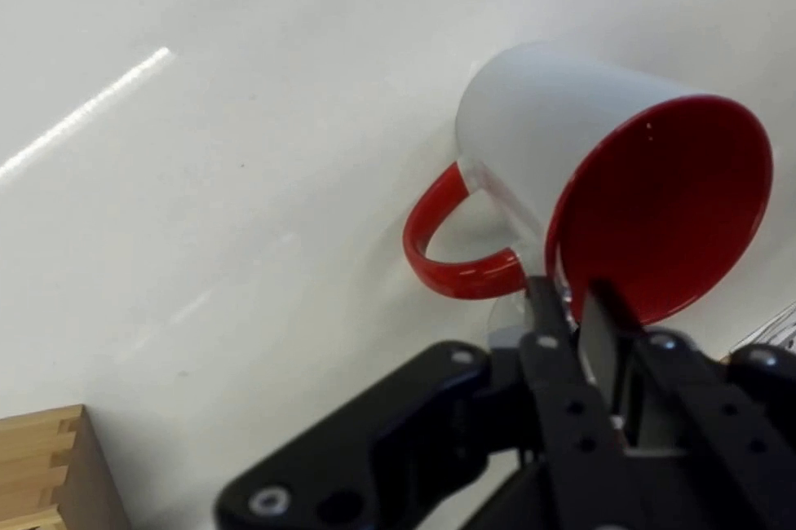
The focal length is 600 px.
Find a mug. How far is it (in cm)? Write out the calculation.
Position in the image: (640, 191)
Edge pixels: (459, 158), (747, 245)
Apparent size = √((747 - 459)² + (245 - 158)²) = 301 px
Actual size ≈ 12.2 cm
Depth = focal length · actual size / apparent size = 600 · 12.2 / 301 = 24.3 cm
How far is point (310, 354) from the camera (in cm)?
31.6
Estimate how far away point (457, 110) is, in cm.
27.5
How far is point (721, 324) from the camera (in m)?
0.429
